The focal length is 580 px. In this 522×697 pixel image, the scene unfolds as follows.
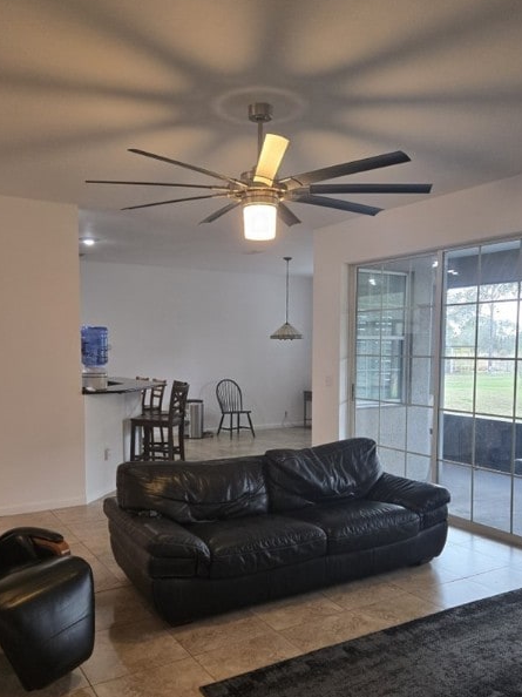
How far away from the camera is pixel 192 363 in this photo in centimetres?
946

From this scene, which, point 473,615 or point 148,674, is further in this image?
point 473,615

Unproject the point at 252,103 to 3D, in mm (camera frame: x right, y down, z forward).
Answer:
(-41, -1223, 2999)

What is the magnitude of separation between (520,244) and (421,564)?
8.08 feet

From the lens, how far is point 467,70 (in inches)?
104

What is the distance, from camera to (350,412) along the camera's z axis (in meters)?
5.93

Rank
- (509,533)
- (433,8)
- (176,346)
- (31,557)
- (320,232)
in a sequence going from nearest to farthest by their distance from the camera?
(433,8) → (31,557) → (509,533) → (320,232) → (176,346)

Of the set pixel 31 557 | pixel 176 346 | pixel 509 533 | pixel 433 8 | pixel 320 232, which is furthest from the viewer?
pixel 176 346

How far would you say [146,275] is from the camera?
9.01 metres

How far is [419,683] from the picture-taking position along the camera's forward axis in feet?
8.03

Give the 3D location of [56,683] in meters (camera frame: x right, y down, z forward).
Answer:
(-0.90, 1.47, 2.47)

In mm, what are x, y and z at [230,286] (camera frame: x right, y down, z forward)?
(-509, -1020, 9804)

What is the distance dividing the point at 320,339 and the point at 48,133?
11.5 ft

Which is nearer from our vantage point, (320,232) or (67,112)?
(67,112)

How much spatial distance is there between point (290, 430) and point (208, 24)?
824 centimetres

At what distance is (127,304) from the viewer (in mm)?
8854

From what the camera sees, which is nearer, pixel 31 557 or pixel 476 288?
pixel 31 557

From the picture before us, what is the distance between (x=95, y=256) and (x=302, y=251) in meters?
2.83

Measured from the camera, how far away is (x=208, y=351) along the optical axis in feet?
31.5

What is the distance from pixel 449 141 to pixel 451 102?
573 millimetres

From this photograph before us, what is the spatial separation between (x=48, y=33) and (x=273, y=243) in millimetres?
4793

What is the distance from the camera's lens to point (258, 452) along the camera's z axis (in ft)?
26.1

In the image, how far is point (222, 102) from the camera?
299cm
